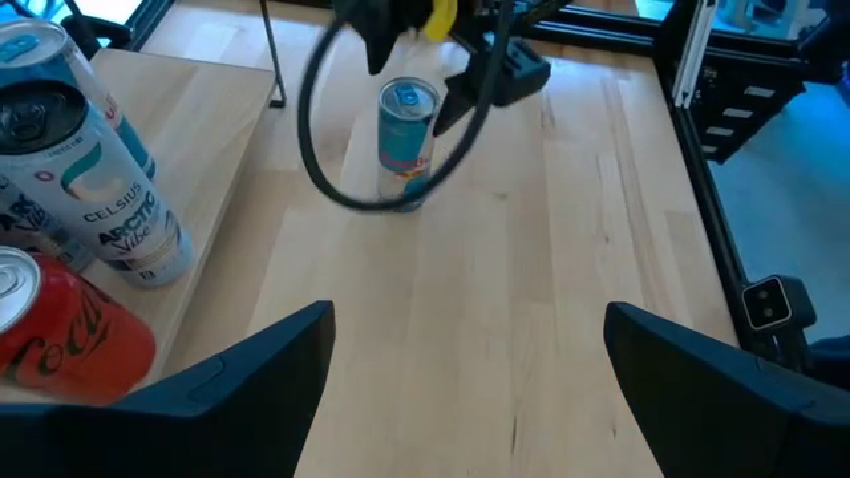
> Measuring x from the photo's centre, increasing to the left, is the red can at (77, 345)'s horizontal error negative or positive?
positive
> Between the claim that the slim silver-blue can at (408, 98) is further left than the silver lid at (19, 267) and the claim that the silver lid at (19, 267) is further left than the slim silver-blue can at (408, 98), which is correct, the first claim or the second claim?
the second claim
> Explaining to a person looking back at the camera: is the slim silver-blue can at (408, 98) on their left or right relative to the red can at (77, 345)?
left
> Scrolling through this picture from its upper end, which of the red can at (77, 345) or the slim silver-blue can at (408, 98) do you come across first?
the slim silver-blue can
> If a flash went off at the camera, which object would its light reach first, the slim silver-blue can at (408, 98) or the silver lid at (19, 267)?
the silver lid
